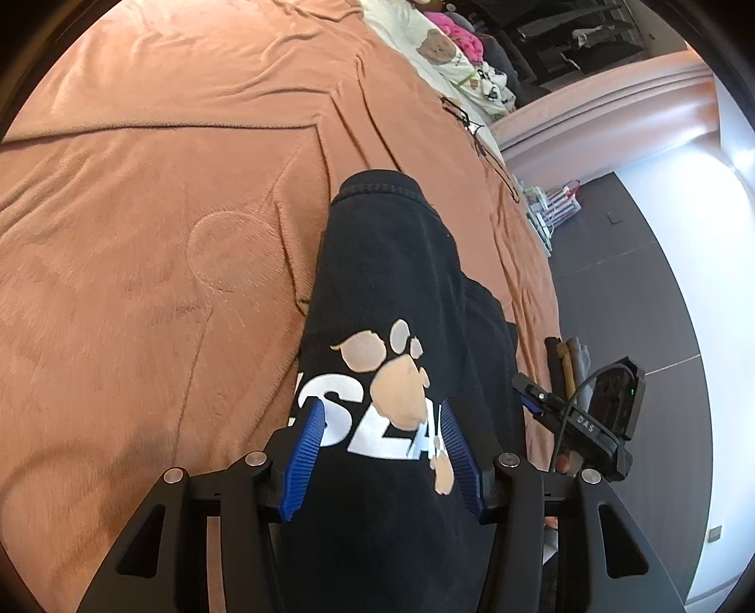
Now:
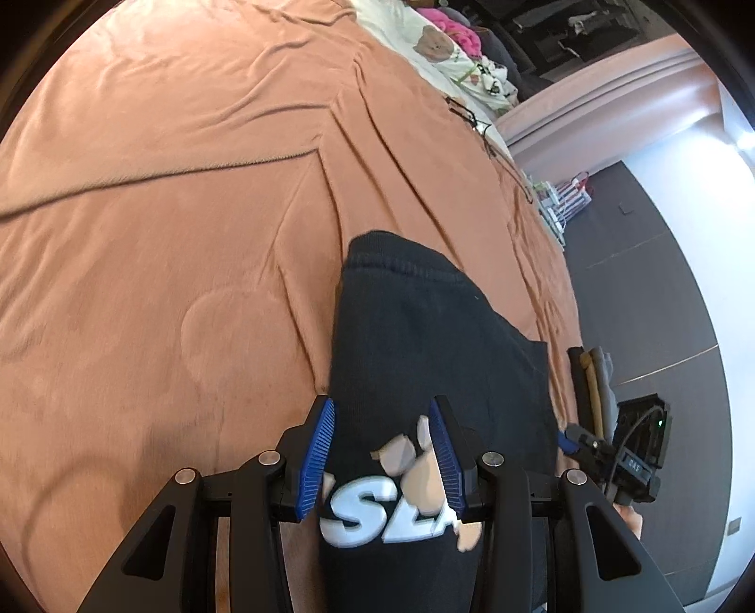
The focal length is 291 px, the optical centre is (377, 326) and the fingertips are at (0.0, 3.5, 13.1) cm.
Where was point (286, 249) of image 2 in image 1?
[283, 192]
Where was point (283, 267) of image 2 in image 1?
[279, 203]
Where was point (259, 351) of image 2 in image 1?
[251, 260]
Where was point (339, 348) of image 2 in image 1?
[320, 272]
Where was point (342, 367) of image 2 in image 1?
[321, 285]
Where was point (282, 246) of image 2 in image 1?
[280, 190]
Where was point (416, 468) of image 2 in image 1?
[387, 372]
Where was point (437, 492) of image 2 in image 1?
[411, 403]
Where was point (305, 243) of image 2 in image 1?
[298, 192]
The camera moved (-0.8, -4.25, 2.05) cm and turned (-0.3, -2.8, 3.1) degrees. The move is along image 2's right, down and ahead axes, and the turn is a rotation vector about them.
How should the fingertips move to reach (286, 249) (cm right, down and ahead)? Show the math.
Match in image 1: (283, 192)
Lens distortion: too large to triangulate
Depth ≈ 15.1 cm
Right of the camera ≈ -5.0 cm
Down from the camera ≈ -4.3 cm
From the fingertips = (right, down, depth) - fingertips = (-5.0, -4.3, 15.1) - (0.0, 3.5, 13.1) = (-5.0, -7.8, 2.0) cm
Between the fingers? no
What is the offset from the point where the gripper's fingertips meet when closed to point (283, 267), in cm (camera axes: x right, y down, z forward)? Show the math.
Match in image 1: (279, 203)
Lens distortion: too large to triangulate
Depth ≈ 14.5 cm
Right of the camera ≈ -4.9 cm
Down from the camera ≈ -3.1 cm
From the fingertips = (right, down, depth) - fingertips = (-4.9, -3.1, 14.5) - (0.0, 3.5, 13.1) = (-4.9, -6.6, 1.4) cm
Between the fingers? no
